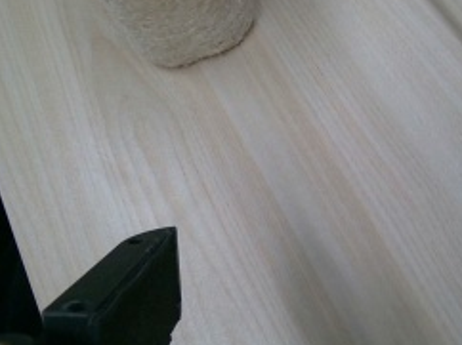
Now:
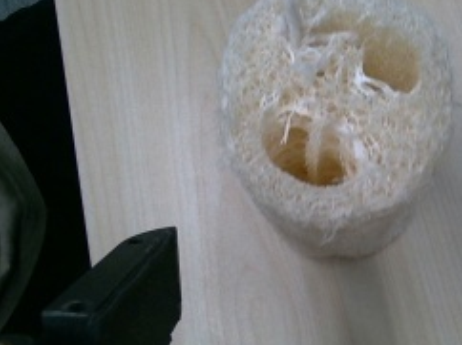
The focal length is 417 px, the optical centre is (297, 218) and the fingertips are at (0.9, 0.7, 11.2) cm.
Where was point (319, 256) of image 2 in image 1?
[186, 64]
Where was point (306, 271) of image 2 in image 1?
[179, 84]
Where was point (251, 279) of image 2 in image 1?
[130, 105]
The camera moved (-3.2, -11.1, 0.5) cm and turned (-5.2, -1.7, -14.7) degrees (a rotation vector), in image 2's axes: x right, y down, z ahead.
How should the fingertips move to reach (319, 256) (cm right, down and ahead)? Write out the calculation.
In image 1: (186, 64)
Lens distortion: small
With the camera's turn undone = (186, 64) rotated by (5.2, 1.7, 14.7) degrees = (244, -2)
Parallax in y = -2 - 256 = -258 px
Pixels from centre = -2 - 218 = -220 px
Depth = (focal length * move down - pixels from centre * move ahead) / parallax = (417 * (-11.1) - (-220) * 0.5) / (-258) = (-4628.7 - (-110)) / (-258) = -4518.7 / (-258) = 17.5 cm
Right of the camera = (x - centre x) * depth / focal length = (319 - 297) * 17.5 / 417 = 0.9 cm
Down from the camera = (y - centre y) * depth / focal length = (256 - 218) * 17.5 / 417 = 1.6 cm
Offset = (right, down, depth) - fingertips = (0.9, 1.6, 17.5) - (0.9, 0.7, 11.2) = (0.0, 0.9, 6.3) cm
Between the fingers? no
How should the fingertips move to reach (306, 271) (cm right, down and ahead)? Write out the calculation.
In image 1: (179, 84)
Lens distortion: small
With the camera's turn undone = (179, 84) rotated by (5.2, 1.7, 14.7) degrees = (232, 17)
Parallax in y = 17 - 271 = -254 px
Pixels from centre = 17 - 218 = -201 px
Depth = (focal length * move down - pixels from centre * move ahead) / parallax = (417 * (-11.1) - (-201) * 0.5) / (-254) = (-4628.7 - (-100.5)) / (-254) = -4528.2 / (-254) = 17.8 cm
Right of the camera = (x - centre x) * depth / focal length = (306 - 297) * 17.8 / 417 = 0.4 cm
Down from the camera = (y - centre y) * depth / focal length = (271 - 218) * 17.8 / 417 = 2.3 cm
Offset = (right, down, depth) - fingertips = (0.4, 2.3, 17.8) - (0.9, 0.7, 11.2) = (-0.5, 1.6, 6.6) cm
Between the fingers? no
